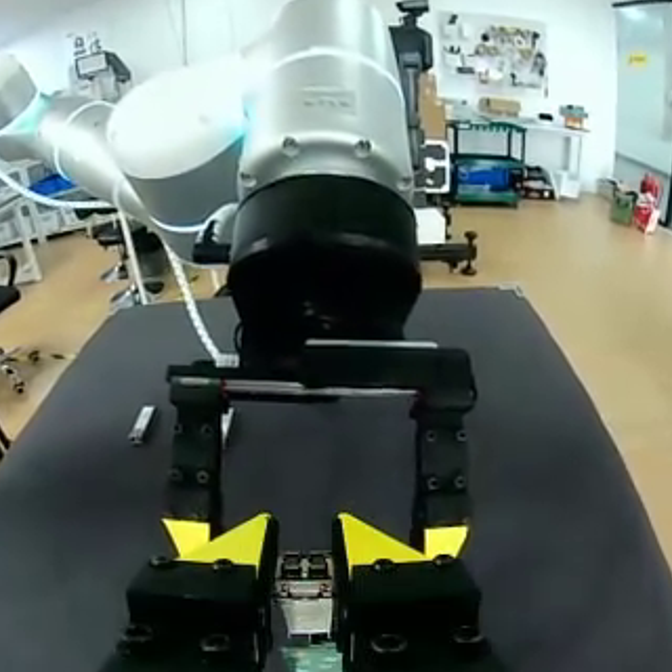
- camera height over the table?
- approx. 30.9 centimeters
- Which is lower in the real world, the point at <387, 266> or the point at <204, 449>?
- the point at <204, 449>
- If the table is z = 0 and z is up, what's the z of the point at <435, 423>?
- approx. 18.3 centimeters
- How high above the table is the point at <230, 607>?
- approx. 23.1 centimeters
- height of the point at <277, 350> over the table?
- approx. 20.8 centimeters
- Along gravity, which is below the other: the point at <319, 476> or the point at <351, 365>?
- the point at <319, 476>
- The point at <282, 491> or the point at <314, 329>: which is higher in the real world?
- the point at <314, 329>
